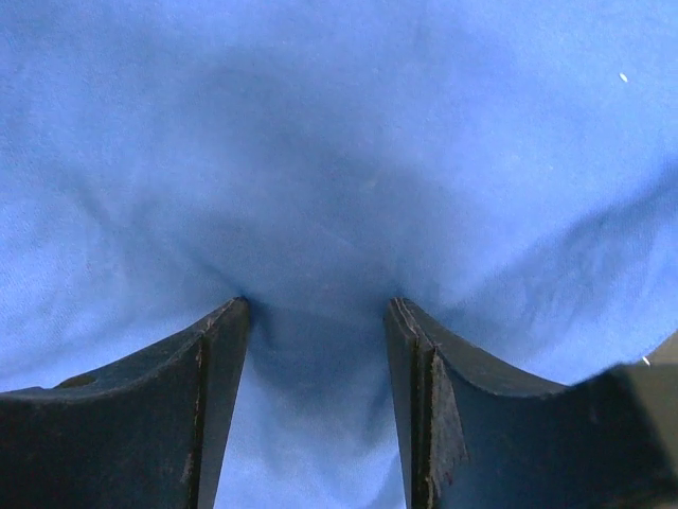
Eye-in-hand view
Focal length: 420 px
From this vantage point, how far off is the surface at 336,24 (cm)?

12.0

From this vantage point, how far off is the surface at 638,311 (cm)?

15.3

From this vantage point, how far off is the surface at 636,299 (cm)?

15.2

From this vantage point, how far off is the surface at 405,363 (cm)?

11.4

From this vantage point, how far off is the surface at 395,363 (cm)?

13.3

From this vantage point, how far off is the surface at 565,490 (cm)?

4.6

Along the viewing direction, how far away is the surface at 621,294 (cm)?

15.1

